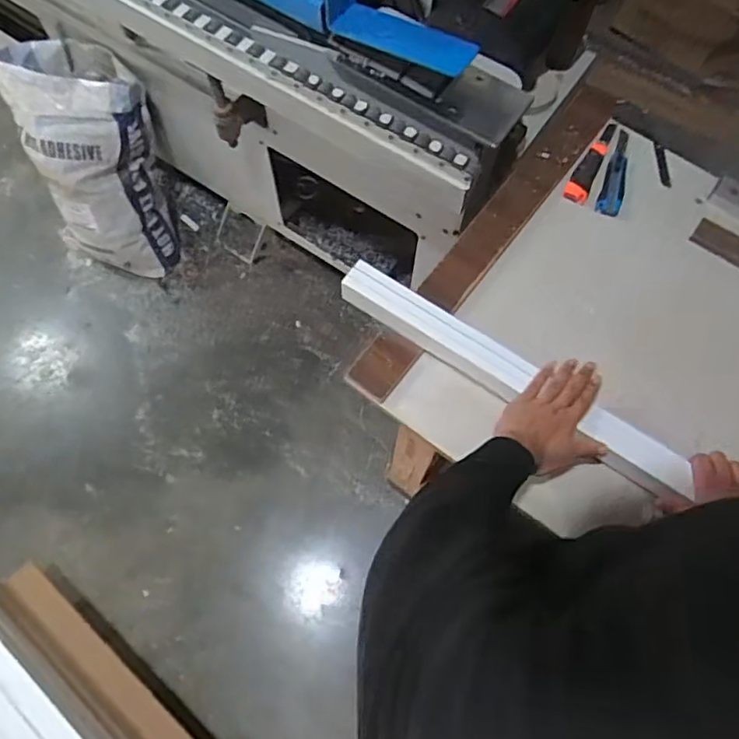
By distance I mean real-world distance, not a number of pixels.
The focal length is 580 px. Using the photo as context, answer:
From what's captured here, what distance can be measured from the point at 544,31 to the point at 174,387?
1286 millimetres

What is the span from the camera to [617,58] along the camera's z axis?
1862 millimetres

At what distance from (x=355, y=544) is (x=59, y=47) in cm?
146.7

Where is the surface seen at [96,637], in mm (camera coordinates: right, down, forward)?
(-621, 609, 1326)

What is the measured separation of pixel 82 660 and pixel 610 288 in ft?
4.230

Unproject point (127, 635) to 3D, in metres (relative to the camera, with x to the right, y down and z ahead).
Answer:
(-0.594, 0.653, 1.436)

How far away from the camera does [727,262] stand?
0.914m

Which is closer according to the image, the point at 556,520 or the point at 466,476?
the point at 466,476

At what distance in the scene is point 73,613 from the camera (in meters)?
1.344

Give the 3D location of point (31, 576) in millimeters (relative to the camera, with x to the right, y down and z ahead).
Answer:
(-796, 486, 1375)

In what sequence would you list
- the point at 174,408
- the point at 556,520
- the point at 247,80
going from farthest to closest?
the point at 174,408, the point at 247,80, the point at 556,520

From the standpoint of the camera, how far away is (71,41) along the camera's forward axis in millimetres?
1460

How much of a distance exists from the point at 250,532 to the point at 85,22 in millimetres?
1335

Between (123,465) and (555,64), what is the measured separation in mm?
1487

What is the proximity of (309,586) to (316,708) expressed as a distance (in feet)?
0.909

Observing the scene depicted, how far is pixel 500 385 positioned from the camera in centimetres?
83.2

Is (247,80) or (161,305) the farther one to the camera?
(161,305)

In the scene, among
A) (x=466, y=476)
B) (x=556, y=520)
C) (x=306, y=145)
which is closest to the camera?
(x=466, y=476)

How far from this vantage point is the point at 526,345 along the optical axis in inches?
35.95

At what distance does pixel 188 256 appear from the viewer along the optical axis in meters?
1.804

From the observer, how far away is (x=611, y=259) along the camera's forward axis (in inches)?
37.00

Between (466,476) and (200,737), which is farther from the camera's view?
(200,737)

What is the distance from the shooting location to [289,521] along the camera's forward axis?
1.575 meters
